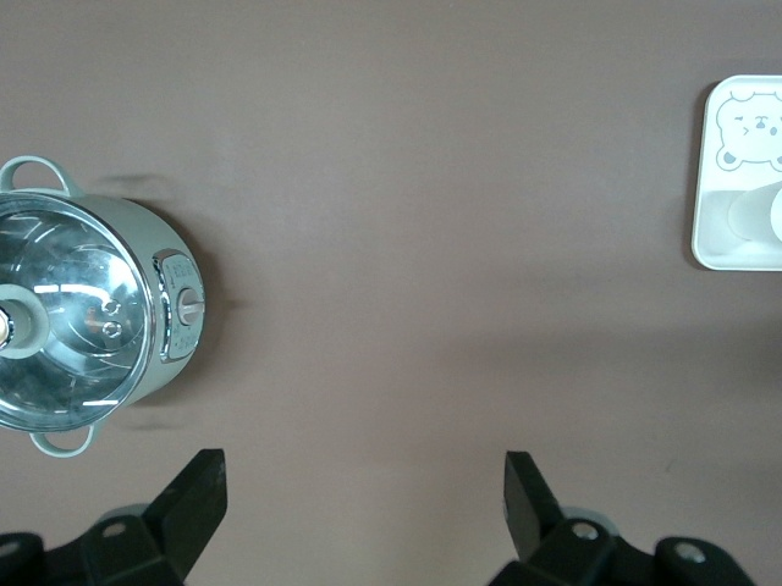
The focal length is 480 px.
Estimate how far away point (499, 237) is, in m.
0.575
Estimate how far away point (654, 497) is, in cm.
61.2
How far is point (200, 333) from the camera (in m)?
0.602
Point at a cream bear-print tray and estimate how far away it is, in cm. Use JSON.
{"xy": [737, 231], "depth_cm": 56.0}
